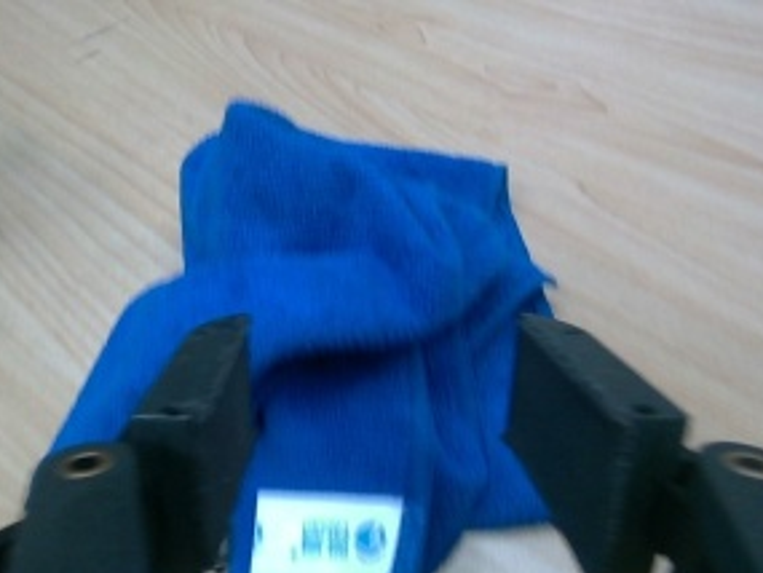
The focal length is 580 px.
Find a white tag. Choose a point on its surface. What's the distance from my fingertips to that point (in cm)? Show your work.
Where the fingertips would meet: pixel (379, 354), depth: about 11.2 cm
White tag: pixel (325, 542), depth: about 13.3 cm
Forward = object depth - fingertip depth = 13.3 - 11.2 = 2.1 cm
Right of the fingertips: about -1.1 cm
Down from the fingertips: about 4.4 cm
Distance = sqrt(forward^2 + right^2 + down^2) = sqrt(2.1^2 + (-1.1)^2 + 4.4^2) = 5.0 cm
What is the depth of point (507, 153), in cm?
24.0
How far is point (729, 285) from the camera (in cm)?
19.0
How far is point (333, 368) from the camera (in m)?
0.148
